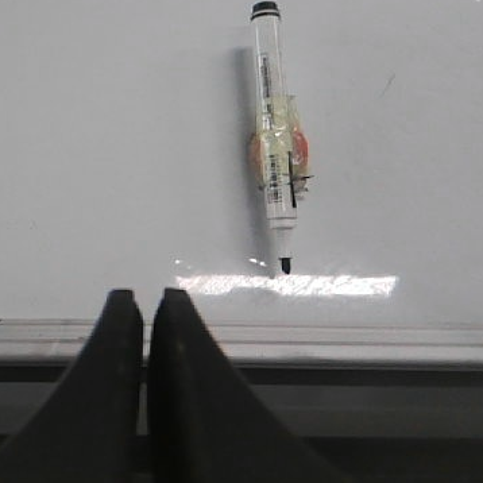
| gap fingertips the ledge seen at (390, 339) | 10.0 inches |
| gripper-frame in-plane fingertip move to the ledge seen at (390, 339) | right 4.8 inches, down 5.2 inches |
